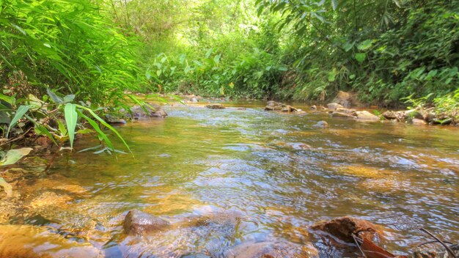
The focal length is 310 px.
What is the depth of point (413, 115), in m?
4.432
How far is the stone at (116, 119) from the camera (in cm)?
321.1
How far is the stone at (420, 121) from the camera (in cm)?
418.4
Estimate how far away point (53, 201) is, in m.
1.221
